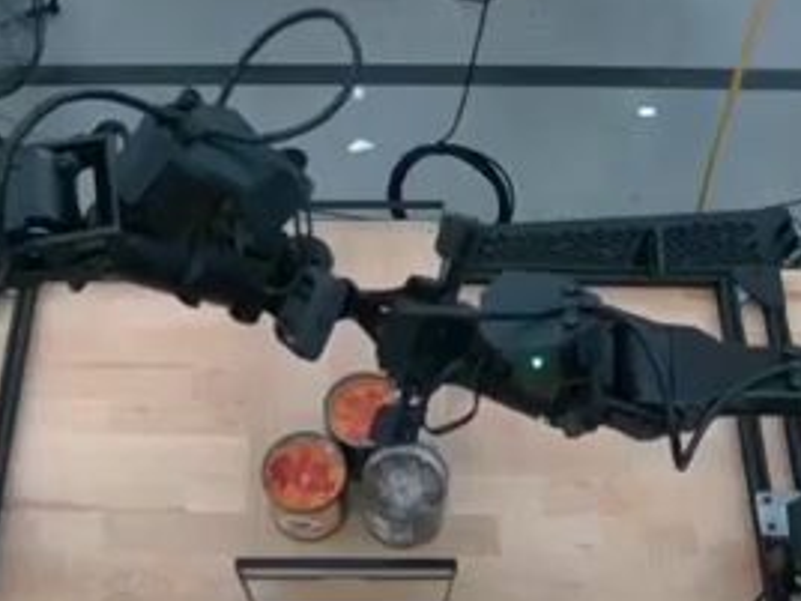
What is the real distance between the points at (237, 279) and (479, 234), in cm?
17.6
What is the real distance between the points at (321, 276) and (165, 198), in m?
0.108
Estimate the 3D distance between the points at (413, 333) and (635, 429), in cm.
16.1
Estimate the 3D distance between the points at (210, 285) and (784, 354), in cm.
39.0
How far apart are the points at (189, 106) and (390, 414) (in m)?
0.261
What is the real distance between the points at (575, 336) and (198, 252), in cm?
24.3
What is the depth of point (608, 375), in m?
0.628
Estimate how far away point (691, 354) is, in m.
0.646
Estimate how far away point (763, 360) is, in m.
0.647
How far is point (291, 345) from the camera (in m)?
0.608
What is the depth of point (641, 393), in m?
0.635
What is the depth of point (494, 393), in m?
0.677
